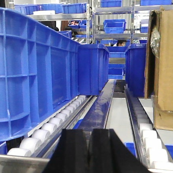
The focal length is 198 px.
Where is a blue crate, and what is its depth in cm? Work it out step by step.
Pixel: (11, 68)
Edges: (19, 13), (19, 136)
Span in pixels = 136 - 13 = 123 px
Actual span ≈ 16.3 cm
Depth = focal length × actual span / span in pixels = 198 × 16.3 / 123 = 26.2 cm
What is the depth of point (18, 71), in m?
0.275
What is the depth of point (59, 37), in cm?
43.2
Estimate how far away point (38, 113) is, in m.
0.319
